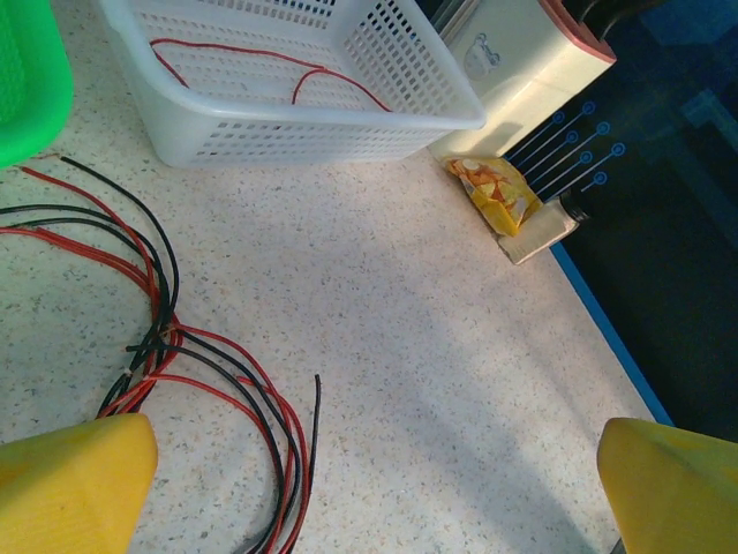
depth of the point at (529, 274) Answer: 57.0 centimetres
Point to the white basket. Answer: (288, 133)
Along the viewing direction, how far away is the point at (324, 403)? Answer: 32.4 centimetres
